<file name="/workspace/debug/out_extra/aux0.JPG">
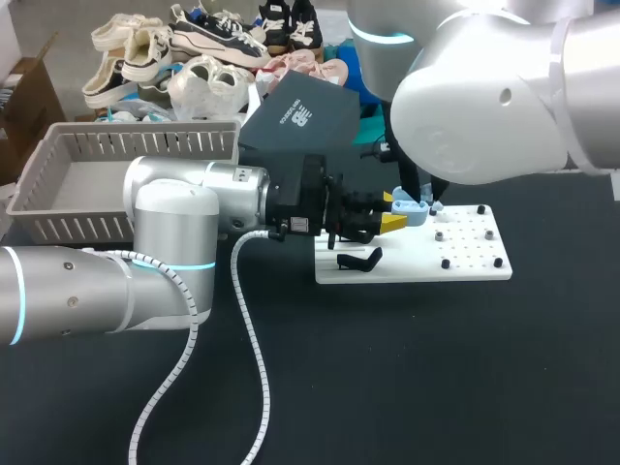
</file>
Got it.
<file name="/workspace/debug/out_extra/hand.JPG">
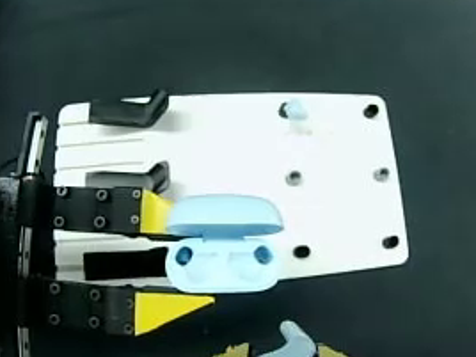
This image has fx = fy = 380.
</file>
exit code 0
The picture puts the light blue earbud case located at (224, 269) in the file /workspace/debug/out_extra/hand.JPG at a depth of 0.153 m.
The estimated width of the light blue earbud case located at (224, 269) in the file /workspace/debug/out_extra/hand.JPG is 0.040 m.
